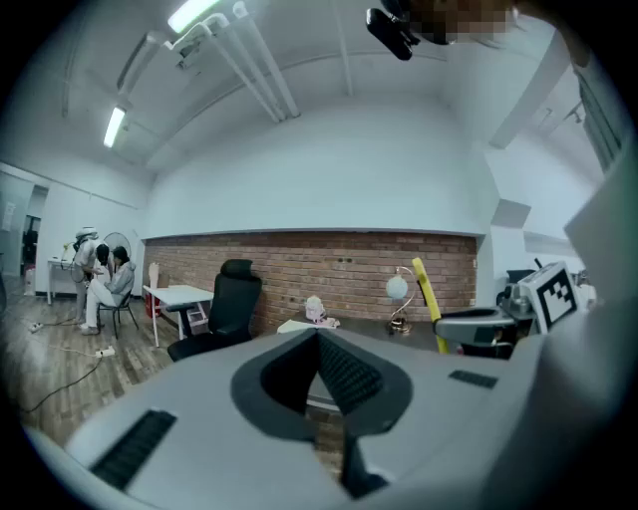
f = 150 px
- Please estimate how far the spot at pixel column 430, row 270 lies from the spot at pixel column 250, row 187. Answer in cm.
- 172.4 cm
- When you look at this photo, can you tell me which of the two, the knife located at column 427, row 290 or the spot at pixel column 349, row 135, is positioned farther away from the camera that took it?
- the spot at pixel column 349, row 135
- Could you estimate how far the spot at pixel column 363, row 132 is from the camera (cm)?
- 110.2 cm
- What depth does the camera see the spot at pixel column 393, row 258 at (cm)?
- 105.6 cm
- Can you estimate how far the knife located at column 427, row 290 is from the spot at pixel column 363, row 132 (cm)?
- 149.0 cm
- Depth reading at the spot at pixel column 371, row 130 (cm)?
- 108.5 cm
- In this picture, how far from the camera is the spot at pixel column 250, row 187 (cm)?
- 133.4 cm
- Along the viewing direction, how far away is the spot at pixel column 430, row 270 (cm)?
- 96.7 cm
